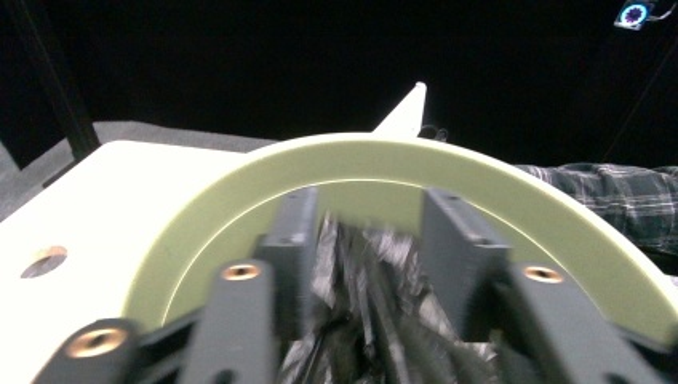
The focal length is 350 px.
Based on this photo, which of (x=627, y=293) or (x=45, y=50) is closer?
(x=627, y=293)

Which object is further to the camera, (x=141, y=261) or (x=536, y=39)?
(x=536, y=39)

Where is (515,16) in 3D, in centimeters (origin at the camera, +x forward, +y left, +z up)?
(109.7, -56.2, 55.9)

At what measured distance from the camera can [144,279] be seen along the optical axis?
0.435 ft

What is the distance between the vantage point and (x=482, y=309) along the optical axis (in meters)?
0.08

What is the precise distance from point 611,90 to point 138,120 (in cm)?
183.8

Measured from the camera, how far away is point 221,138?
1507mm

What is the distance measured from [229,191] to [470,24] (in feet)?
3.92

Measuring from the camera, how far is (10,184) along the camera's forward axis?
1475 mm

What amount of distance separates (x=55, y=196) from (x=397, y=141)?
1.552ft

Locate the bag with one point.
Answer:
(360, 320)

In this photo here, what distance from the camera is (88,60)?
1.37 m

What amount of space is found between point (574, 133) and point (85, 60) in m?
1.93

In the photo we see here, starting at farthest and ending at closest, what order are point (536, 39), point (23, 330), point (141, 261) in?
point (536, 39) → point (23, 330) → point (141, 261)

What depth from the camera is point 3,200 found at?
1389 millimetres

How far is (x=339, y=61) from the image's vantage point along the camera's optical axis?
4.111 feet

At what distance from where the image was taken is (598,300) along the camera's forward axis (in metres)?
0.16

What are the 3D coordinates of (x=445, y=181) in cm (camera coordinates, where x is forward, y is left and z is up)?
(21.7, -6.6, 0.7)
